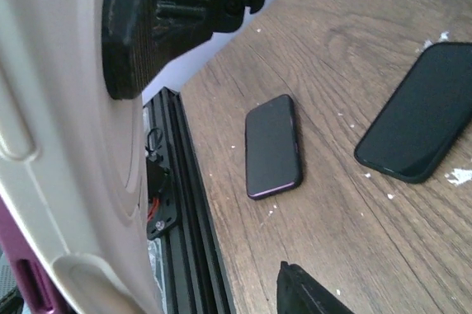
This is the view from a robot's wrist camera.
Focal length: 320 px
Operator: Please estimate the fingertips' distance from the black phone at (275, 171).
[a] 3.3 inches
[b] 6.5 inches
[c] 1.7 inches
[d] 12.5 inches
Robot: [d] 12.5 inches
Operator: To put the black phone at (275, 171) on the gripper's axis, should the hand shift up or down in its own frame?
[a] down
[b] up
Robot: [a] down
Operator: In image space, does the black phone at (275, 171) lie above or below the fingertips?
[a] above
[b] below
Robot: [a] above
